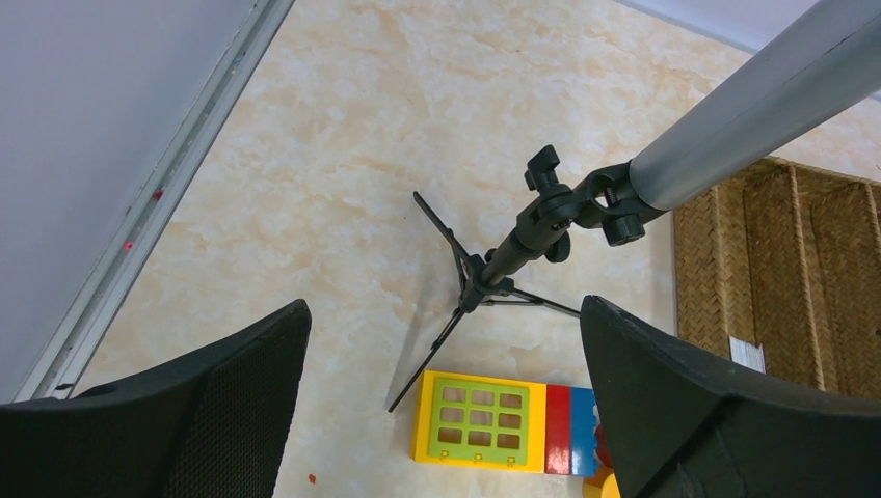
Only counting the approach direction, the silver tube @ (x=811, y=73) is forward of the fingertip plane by 4.7 cm.
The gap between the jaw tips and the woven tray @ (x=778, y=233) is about 41.9 cm.
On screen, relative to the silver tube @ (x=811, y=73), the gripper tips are lower.
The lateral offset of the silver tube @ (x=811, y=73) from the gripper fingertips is 11.1 cm right.
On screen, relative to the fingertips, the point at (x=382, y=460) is lower.
